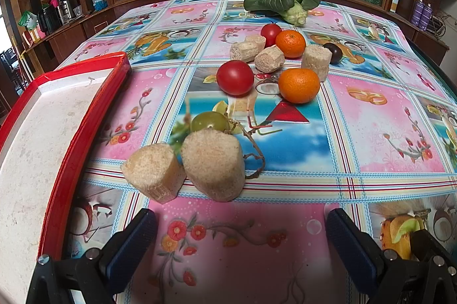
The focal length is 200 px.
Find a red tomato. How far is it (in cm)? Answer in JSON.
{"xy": [235, 77], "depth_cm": 15.6}
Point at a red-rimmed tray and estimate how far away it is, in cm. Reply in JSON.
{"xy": [88, 129], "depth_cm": 12.7}
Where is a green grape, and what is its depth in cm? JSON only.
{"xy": [209, 121], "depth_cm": 12.5}
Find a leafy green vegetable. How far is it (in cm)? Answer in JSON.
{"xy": [285, 2], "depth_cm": 27.3}
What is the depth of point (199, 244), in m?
0.102
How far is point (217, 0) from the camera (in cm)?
36.9
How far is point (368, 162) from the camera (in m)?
0.134
